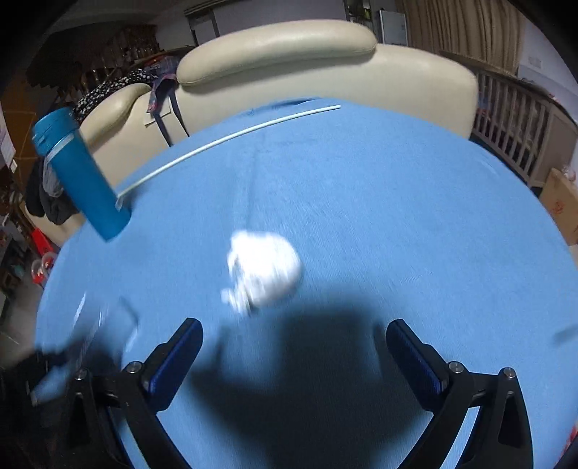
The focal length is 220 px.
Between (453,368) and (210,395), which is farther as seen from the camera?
(210,395)

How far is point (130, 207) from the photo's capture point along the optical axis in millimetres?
299

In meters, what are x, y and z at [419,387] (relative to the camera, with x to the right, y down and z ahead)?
(0.052, 0.055, 0.068)

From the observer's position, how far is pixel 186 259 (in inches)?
7.88

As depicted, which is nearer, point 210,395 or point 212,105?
point 210,395

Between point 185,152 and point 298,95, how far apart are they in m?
0.31

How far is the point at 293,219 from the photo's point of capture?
0.684 ft

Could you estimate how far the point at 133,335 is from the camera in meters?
0.15

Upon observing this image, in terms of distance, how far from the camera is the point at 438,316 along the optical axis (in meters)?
0.13

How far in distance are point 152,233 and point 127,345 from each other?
5.68 inches

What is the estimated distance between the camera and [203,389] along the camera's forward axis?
12.3 centimetres

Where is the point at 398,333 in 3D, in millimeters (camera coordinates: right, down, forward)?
(52, 39, 95)

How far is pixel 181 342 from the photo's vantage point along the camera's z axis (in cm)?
8.4

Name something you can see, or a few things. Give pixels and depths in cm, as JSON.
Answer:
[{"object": "tissue", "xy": [264, 272], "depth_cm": 12.8}]

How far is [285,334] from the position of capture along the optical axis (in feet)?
0.47

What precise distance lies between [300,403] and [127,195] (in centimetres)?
43.9

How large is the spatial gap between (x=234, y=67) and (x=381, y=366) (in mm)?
605

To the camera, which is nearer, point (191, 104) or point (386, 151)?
point (386, 151)
